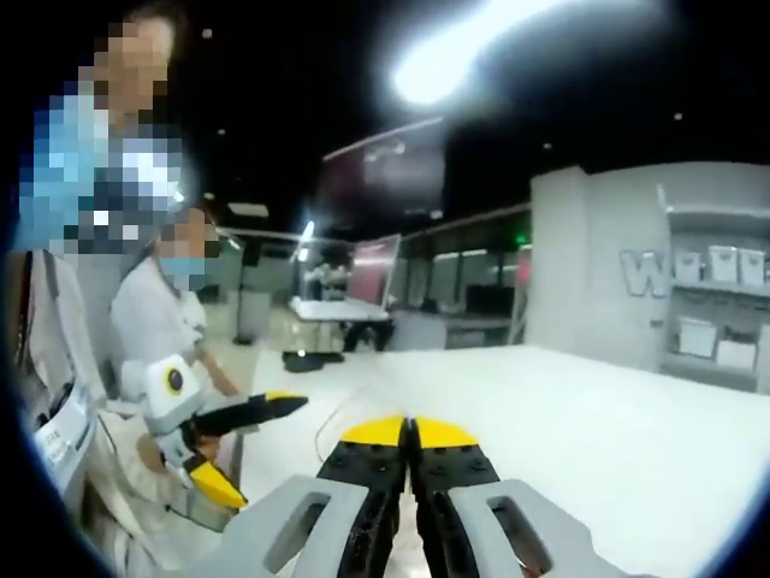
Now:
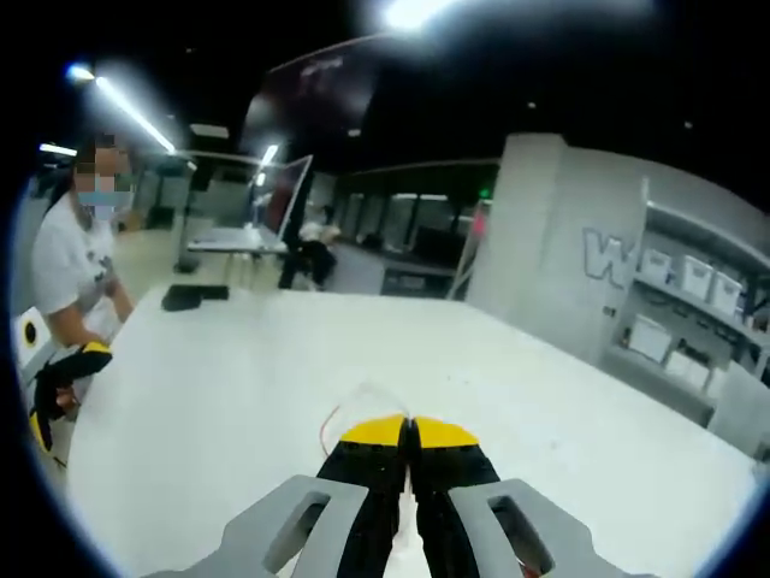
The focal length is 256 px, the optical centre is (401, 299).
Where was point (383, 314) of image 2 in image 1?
[474, 362]
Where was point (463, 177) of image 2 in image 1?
[500, 228]
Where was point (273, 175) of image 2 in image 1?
[317, 249]
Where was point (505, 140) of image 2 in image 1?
[530, 183]
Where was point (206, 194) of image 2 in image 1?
[257, 270]
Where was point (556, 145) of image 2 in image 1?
[576, 176]
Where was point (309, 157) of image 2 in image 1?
[398, 235]
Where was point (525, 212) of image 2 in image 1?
[563, 249]
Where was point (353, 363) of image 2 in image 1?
[473, 396]
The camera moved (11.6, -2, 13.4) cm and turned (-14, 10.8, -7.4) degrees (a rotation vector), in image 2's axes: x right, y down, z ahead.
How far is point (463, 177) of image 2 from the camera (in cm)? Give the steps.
Same point in image 1: (500, 228)
Lens distortion: too large to triangulate
Depth by eye ≈ 317.4 cm
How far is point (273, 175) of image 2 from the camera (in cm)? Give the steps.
Same point in image 1: (317, 249)
Lens distortion: too large to triangulate
Depth by eye ≈ 338.9 cm
